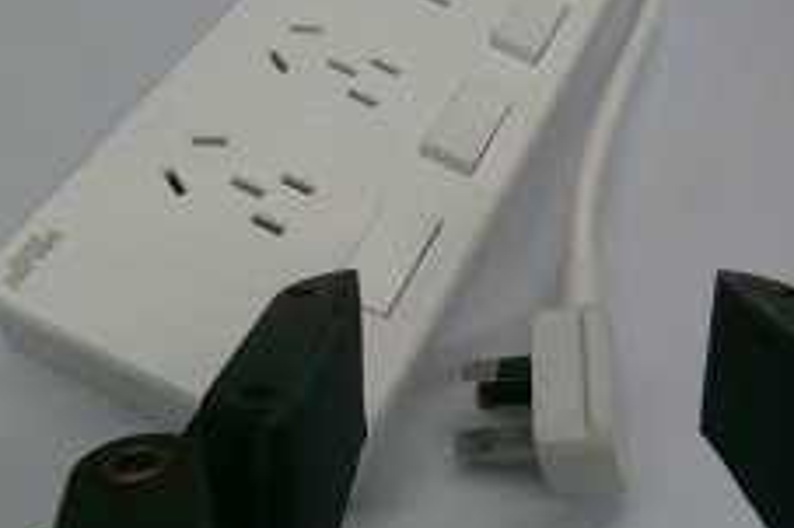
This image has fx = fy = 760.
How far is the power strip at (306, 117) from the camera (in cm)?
18.9
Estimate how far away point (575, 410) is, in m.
0.150
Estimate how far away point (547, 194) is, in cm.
21.1
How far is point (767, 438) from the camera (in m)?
0.093
